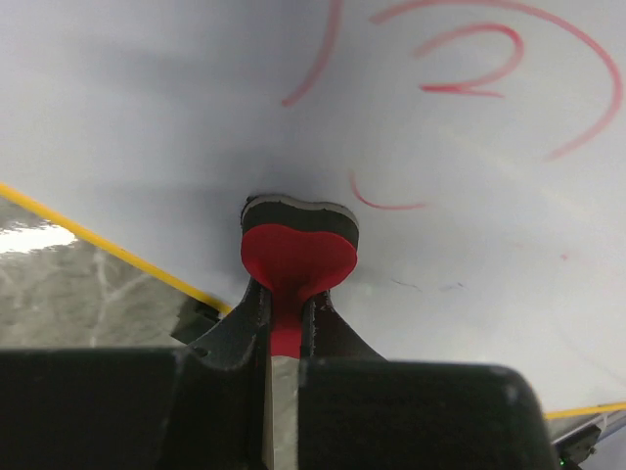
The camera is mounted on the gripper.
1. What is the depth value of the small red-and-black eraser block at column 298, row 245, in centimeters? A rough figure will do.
12
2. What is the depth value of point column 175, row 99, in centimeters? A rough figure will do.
12
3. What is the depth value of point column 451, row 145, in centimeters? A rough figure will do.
12
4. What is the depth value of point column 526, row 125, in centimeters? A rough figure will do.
11
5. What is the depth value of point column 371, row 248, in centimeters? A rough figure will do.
15
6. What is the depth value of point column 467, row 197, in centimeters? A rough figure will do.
13
